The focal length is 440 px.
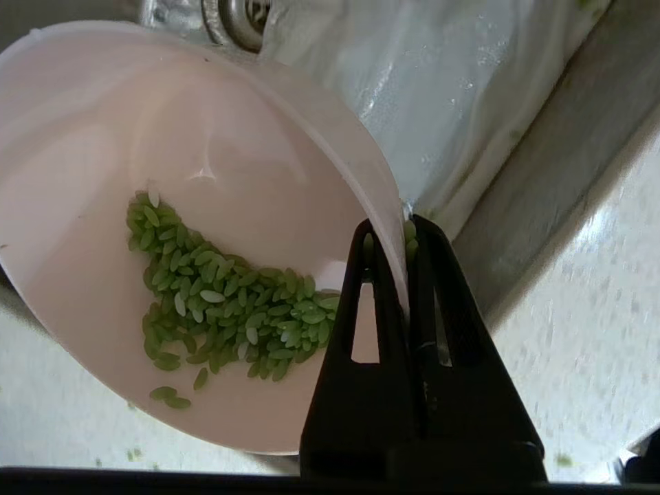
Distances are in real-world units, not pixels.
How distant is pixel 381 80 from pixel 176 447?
34.6cm

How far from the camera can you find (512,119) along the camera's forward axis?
0.35 m

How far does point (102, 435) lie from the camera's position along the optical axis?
1.275 ft

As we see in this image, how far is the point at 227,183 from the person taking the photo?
186 millimetres

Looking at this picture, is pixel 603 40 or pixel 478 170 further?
pixel 478 170

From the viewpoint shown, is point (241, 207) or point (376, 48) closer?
point (241, 207)

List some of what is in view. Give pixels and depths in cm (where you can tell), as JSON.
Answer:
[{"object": "sink", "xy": [520, 206]}, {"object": "pink bowl", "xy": [86, 124], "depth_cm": 16.3}]

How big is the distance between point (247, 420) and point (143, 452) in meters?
0.25

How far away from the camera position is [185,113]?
0.17 meters

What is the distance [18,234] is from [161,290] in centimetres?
5.6

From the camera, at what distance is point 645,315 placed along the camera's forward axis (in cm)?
19.0

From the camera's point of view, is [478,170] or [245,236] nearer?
[245,236]

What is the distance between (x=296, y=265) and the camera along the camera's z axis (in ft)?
0.62

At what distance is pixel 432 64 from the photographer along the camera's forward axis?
1.197 feet

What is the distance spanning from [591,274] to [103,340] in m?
0.21

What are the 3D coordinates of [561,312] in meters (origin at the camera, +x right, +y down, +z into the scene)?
(0.110, 0.031, 0.204)

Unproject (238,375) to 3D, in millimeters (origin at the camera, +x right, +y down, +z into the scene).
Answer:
(-39, 56, 194)

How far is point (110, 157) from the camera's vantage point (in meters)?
0.18
